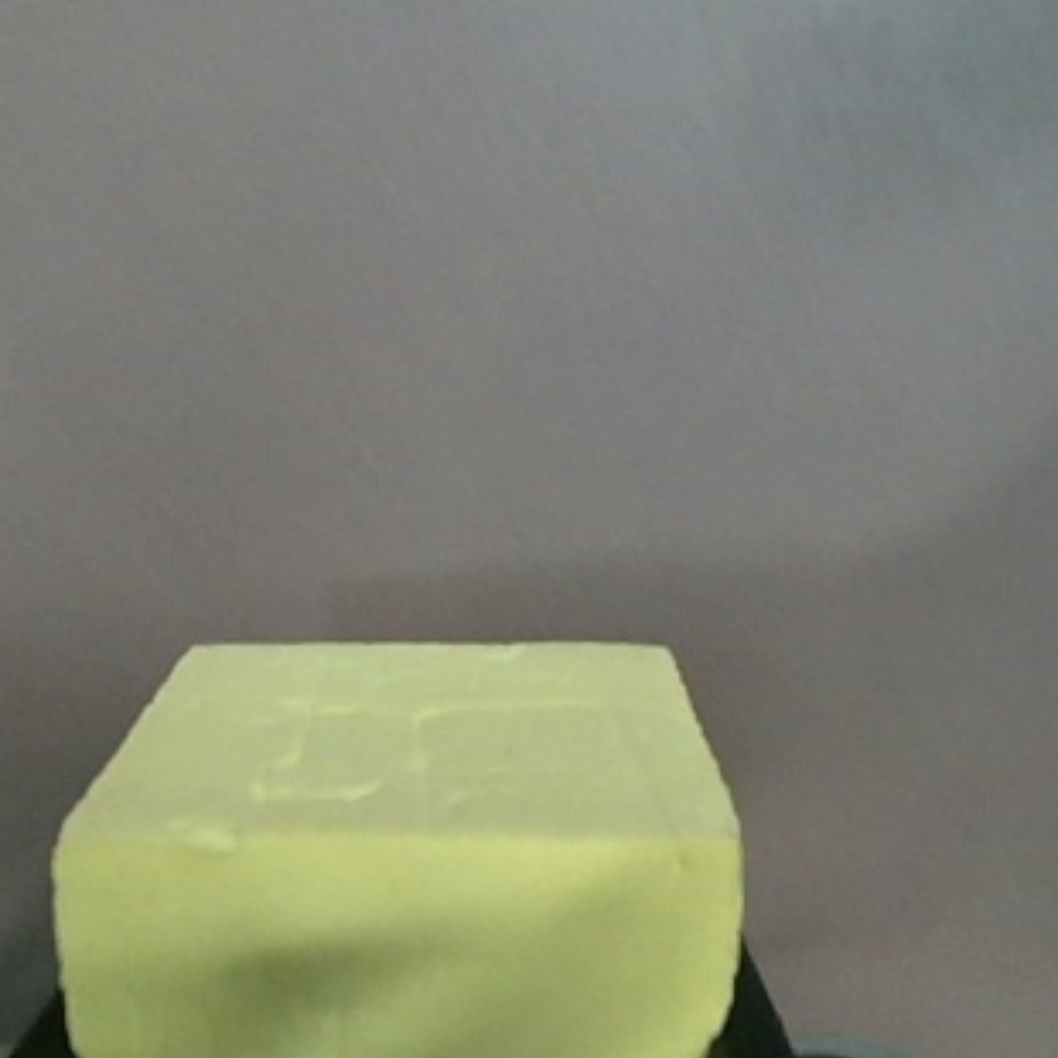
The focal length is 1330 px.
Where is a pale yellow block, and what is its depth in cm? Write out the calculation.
Pixel: (401, 906)
Endpoints: (63, 964), (735, 964)
Size in the image = 735 − 63 = 672 px
True size ≈ 6.1 cm
Depth = focal length × true size ÷ size in the image = 1330 × 6.1 ÷ 672 = 12.1 cm
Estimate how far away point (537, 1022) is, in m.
0.121
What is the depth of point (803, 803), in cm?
20.3
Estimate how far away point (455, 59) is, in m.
0.193
